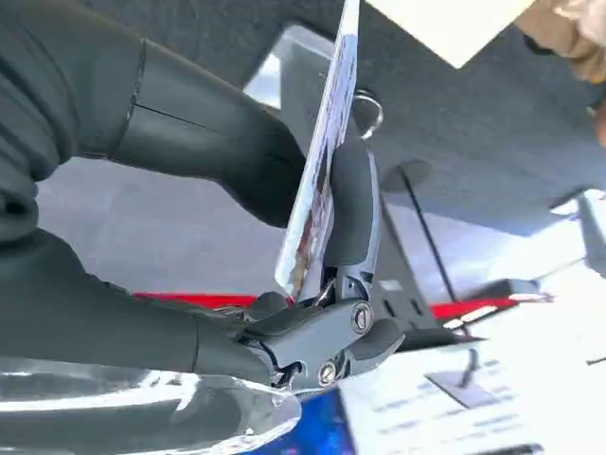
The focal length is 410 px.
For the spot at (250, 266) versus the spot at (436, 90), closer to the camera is the spot at (436, 90).
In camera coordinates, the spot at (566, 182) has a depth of 2.72 m.
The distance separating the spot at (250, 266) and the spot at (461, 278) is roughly 2.39 m.
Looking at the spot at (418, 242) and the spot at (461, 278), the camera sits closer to the spot at (418, 242).
